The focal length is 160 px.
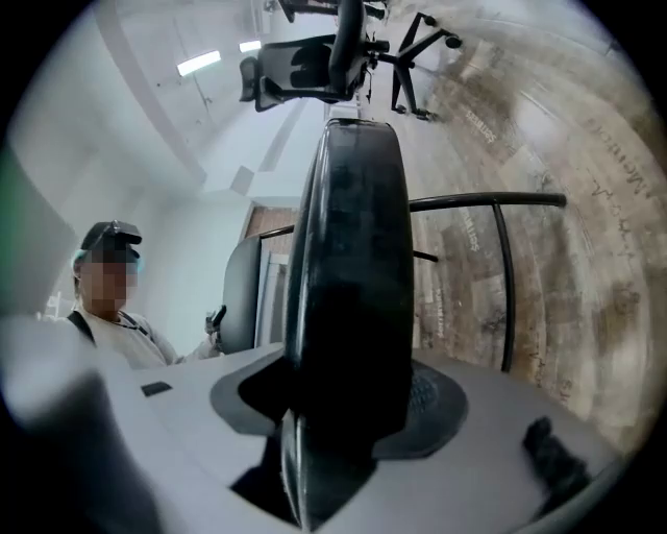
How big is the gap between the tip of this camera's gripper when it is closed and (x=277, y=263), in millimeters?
769

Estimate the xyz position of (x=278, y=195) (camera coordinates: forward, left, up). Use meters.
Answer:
(1.708, 0.671, 0.830)

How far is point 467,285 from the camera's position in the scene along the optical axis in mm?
382

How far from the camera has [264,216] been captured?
1847 mm

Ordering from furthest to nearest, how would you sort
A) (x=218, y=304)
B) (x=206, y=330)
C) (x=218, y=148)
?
(x=218, y=148)
(x=218, y=304)
(x=206, y=330)

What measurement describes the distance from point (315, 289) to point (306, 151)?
9.732 feet

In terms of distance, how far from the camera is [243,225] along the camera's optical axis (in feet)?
5.436

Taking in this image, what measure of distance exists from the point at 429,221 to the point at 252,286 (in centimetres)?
71.1

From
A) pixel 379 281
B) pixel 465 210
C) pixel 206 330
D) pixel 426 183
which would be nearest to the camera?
pixel 379 281

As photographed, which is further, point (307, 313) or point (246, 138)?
point (246, 138)

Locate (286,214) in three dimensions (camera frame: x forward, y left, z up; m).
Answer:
(1.868, 0.620, 0.645)

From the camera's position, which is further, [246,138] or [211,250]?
[246,138]

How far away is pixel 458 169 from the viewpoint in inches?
16.05

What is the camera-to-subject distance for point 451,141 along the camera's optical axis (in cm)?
40.9

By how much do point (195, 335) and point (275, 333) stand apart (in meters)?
1.389

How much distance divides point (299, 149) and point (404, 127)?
2.136 meters

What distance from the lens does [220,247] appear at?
1.557 metres

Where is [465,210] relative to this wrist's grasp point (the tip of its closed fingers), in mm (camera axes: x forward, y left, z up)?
(288, -411, 227)

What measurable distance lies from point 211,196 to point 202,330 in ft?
5.269

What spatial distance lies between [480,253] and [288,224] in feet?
6.018

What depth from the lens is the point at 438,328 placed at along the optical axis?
49.0 centimetres

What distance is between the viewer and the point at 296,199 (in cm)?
177.1

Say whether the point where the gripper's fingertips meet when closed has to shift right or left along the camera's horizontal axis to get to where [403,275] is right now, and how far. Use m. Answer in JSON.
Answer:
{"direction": "right", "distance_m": 0.037}

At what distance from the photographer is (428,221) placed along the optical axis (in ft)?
2.012

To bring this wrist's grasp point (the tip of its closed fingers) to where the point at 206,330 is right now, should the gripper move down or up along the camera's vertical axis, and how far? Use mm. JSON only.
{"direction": "down", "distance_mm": 186}

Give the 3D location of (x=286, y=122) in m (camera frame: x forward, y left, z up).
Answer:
(2.404, 0.983, 2.841)
